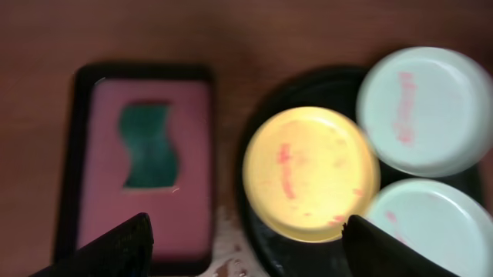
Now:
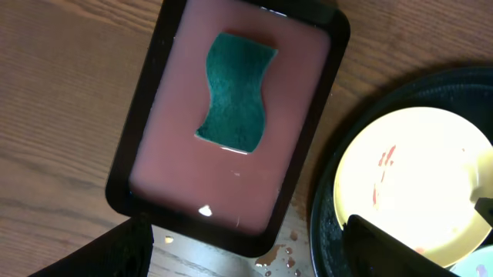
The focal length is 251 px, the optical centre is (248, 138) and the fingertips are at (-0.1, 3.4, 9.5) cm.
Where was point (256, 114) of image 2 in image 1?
[167, 156]
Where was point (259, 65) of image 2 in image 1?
[159, 120]
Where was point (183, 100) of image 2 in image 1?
[109, 165]
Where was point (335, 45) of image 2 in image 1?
[212, 88]
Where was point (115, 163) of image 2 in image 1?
[59, 236]
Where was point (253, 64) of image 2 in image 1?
[154, 121]
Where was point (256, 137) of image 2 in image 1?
[171, 173]
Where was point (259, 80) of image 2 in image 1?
[162, 131]
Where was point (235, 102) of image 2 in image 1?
[148, 153]
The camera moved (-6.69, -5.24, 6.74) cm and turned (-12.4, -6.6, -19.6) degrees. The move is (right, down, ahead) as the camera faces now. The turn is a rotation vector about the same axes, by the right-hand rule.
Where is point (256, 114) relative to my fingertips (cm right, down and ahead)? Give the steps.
Same point in image 1: (167, 156)
Lens distortion: small
With the camera's turn undone = (167, 156) rotated by (12.4, 6.6, 19.6) degrees = (204, 79)
Shift in x = 204 - 256 = -52 px
Pixels from centre = 204 - 248 = -44 px
Depth = (focal length * move right - pixels from centre * move ahead) / shift = (251 * (-6.69) - (-44) * 6.74) / (-52) = (-1679.19 - (-296.56)) / (-52) = -1382.63 / (-52) = 26.6 cm
Right of the camera = (x - centre x) * depth / focal length = (256 - 248) * 26.6 / 251 = 0.8 cm
Down from the camera = (y - centre y) * depth / focal length = (114 - 138) * 26.6 / 251 = -2.5 cm
From the fingertips = (right, down, depth) - fingertips = (0.8, -2.5, 26.6) - (-0.1, 3.4, 9.5) = (0.9, -5.9, 17.1) cm
Is that point where the fingertips would close? no
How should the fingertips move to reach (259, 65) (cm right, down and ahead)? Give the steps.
Same point in image 1: (159, 120)
Lens distortion: small
With the camera's turn undone = (159, 120) rotated by (12.4, 6.6, 19.6) degrees = (207, 41)
Shift in x = 207 - 259 = -52 px
Pixels from centre = 207 - 248 = -41 px
Depth = (focal length * move right - pixels from centre * move ahead) / shift = (251 * (-6.69) - (-41) * 6.74) / (-52) = (-1679.19 - (-276.34)) / (-52) = -1402.85 / (-52) = 27.0 cm
Right of the camera = (x - centre x) * depth / focal length = (259 - 248) * 27.0 / 251 = 1.2 cm
Down from the camera = (y - centre y) * depth / focal length = (65 - 138) * 27.0 / 251 = -7.9 cm
From the fingertips = (right, down, depth) - fingertips = (1.2, -7.9, 27.0) - (-0.1, 3.4, 9.5) = (1.3, -11.3, 17.5) cm
Is that point where the fingertips would close? no
